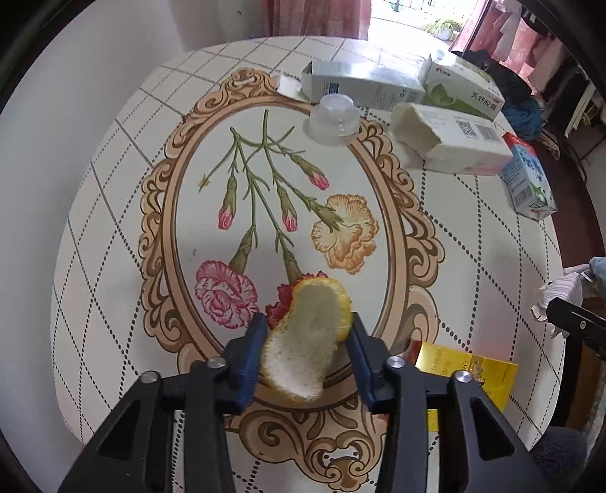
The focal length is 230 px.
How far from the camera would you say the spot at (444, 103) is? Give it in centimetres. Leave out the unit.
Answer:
17.6
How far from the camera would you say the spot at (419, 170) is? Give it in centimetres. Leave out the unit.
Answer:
15.3
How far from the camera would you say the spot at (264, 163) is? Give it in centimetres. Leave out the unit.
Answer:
15.3
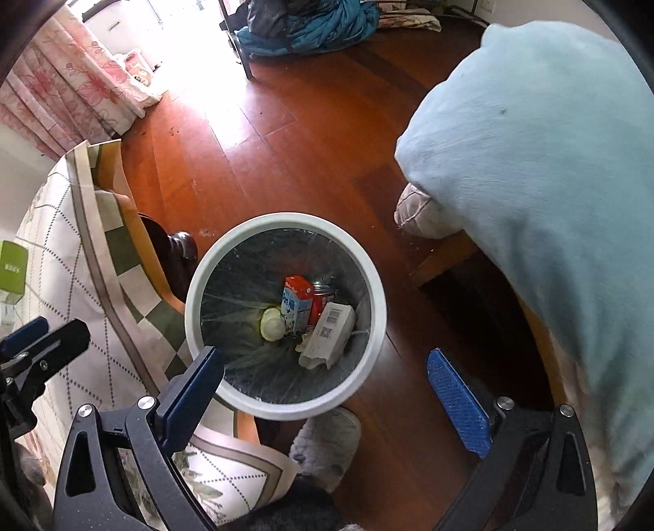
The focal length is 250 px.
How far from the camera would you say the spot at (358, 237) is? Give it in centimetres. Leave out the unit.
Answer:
56.4
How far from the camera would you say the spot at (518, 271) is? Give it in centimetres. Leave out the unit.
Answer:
9.6
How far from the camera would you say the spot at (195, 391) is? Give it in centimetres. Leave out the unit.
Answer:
8.0
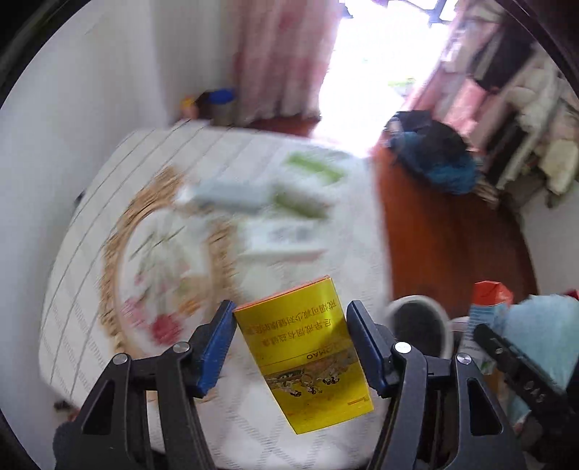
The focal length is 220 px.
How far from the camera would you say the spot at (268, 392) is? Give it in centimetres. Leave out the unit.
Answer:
21.8
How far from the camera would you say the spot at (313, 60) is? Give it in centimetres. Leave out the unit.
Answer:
84.1
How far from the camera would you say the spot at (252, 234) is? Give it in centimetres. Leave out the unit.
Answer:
26.9
